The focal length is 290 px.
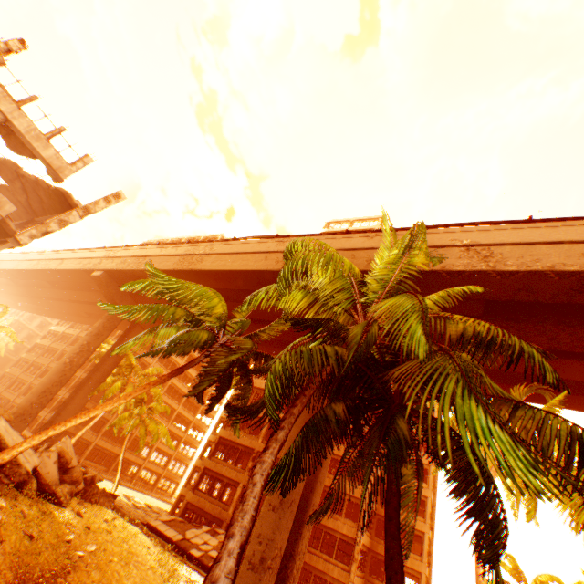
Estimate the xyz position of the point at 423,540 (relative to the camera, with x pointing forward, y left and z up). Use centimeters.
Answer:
(2764, -1248, -2354)

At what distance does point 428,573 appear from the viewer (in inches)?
1156

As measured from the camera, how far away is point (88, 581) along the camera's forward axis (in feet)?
38.1

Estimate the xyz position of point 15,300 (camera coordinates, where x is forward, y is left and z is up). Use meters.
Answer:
(52.06, 49.38, -1.55)

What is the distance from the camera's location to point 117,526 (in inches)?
634

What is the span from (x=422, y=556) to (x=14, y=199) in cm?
4259

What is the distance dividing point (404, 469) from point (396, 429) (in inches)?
137

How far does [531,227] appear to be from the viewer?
13594mm

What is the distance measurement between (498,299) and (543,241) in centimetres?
308

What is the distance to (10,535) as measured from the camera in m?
10.2

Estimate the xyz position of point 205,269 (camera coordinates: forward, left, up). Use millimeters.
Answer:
(21719, 6414, 1663)

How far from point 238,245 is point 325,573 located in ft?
92.6

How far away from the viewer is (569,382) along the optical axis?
57.1ft

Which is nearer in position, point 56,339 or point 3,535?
point 3,535

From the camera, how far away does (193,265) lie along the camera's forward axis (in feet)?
74.4

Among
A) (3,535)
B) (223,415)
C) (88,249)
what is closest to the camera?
(3,535)

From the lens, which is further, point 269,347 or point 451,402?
point 269,347

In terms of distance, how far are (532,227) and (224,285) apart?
18733 millimetres

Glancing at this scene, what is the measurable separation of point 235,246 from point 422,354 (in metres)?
19.2

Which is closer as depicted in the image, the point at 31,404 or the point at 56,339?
the point at 31,404

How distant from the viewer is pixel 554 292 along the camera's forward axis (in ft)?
41.8

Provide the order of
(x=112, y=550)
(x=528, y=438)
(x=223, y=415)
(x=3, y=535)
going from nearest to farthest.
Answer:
(x=528, y=438) → (x=3, y=535) → (x=112, y=550) → (x=223, y=415)

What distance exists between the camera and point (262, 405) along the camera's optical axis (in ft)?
27.7
